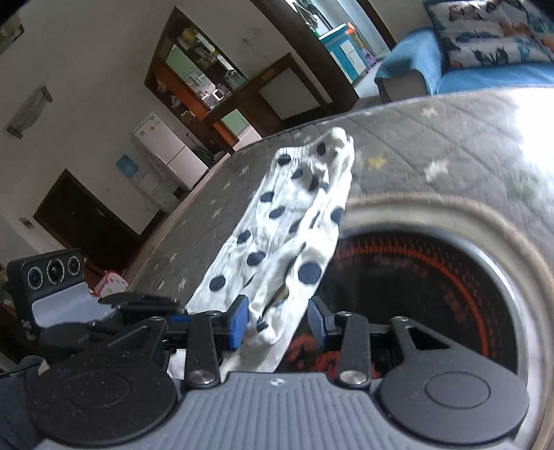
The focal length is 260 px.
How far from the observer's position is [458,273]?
0.136 meters

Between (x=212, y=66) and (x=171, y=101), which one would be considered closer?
(x=212, y=66)

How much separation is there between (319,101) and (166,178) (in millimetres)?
3045

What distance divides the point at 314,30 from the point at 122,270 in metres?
4.721

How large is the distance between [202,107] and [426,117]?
444.4 cm

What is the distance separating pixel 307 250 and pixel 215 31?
114.97 inches

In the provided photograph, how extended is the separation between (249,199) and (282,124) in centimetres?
268.2

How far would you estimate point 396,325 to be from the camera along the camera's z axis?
0.085 metres

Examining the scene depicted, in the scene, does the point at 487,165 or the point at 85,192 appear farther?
the point at 85,192

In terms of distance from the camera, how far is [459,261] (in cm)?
14.0

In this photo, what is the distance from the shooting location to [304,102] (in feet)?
7.531

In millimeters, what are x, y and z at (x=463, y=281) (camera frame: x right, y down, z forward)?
(118, 24, 131)

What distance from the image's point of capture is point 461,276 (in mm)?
134

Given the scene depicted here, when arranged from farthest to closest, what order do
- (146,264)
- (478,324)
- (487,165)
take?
(146,264)
(487,165)
(478,324)

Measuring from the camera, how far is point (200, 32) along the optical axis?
6.711 ft

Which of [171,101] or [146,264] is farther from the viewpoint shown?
[171,101]

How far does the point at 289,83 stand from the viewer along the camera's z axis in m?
2.137

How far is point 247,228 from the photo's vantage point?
313 mm

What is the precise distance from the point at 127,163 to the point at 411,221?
4.641 metres

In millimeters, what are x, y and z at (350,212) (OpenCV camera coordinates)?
(71, -30, 242)

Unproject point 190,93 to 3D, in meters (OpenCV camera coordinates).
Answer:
(-1.458, -2.538, 3.670)

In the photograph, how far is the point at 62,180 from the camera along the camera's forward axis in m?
3.065

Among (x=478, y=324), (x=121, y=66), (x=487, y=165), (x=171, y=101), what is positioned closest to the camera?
(x=478, y=324)
